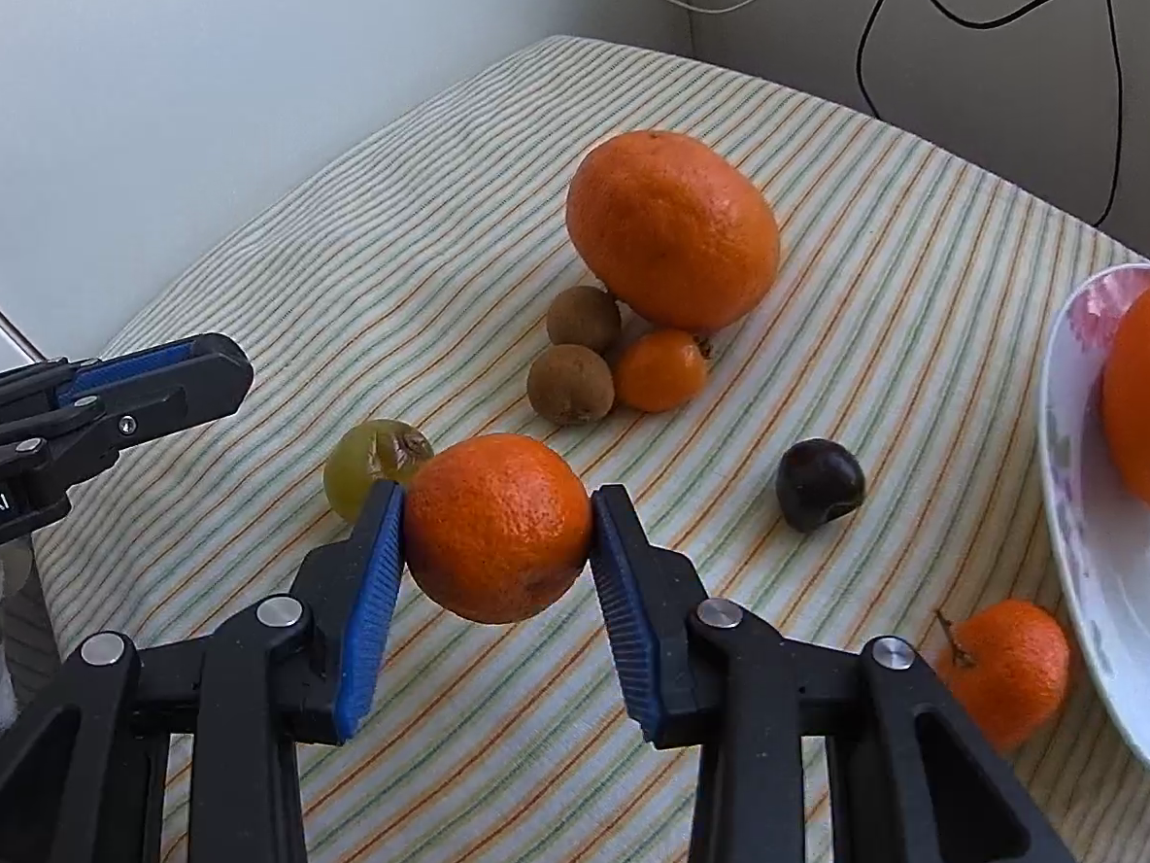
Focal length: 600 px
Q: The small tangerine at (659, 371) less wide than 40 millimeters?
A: Yes
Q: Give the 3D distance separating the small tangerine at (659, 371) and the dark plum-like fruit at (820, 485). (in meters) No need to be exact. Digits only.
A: 0.06
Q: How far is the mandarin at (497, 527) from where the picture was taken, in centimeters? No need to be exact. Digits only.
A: 10
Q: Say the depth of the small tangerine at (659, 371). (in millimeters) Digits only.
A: 175
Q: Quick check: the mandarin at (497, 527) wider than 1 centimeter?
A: Yes
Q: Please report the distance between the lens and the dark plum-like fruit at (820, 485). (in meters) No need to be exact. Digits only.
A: 0.13
